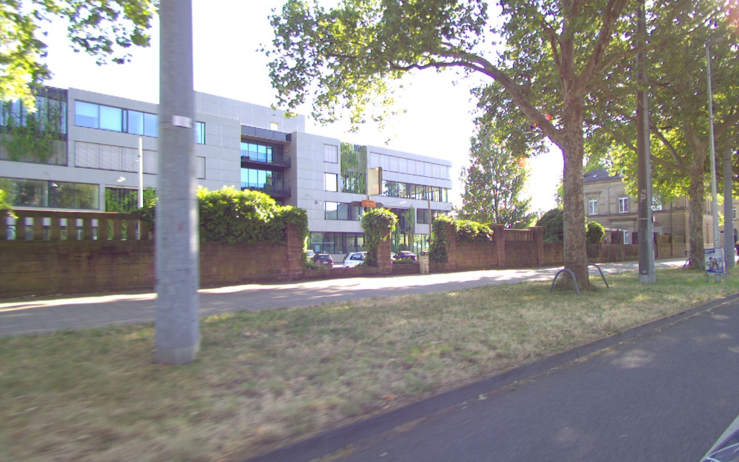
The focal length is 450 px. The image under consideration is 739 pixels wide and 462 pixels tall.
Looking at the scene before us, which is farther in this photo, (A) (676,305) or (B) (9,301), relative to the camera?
(B) (9,301)

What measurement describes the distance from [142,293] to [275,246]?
504 centimetres

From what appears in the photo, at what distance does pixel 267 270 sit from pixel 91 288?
18.3 ft

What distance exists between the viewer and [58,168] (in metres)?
40.5

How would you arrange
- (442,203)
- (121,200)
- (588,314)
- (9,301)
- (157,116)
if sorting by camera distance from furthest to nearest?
(442,203), (121,200), (9,301), (588,314), (157,116)

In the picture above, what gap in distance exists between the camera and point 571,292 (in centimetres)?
1257

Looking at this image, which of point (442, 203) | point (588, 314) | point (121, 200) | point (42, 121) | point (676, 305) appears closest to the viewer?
point (588, 314)

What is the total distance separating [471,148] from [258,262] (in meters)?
37.9

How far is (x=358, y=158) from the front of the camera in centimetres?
6498

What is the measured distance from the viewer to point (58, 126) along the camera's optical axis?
40.9m

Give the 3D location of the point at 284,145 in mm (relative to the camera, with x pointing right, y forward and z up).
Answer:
(-11356, 59857, 10919)

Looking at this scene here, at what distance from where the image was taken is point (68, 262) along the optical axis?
1227 cm

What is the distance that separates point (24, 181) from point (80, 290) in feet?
116

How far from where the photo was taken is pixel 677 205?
52573 mm

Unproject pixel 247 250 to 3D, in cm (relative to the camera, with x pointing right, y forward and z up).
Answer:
(-430, 1585, -66)

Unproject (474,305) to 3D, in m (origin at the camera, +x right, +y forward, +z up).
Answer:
(2.34, 10.12, -1.60)

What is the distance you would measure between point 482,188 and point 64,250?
42138 mm

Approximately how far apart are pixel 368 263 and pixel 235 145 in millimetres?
37333

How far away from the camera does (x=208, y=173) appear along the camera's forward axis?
49.9 metres

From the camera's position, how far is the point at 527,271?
2321cm

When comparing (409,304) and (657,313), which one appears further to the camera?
(409,304)

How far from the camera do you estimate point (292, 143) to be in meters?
58.3

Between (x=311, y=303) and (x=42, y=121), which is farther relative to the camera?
(x=42, y=121)
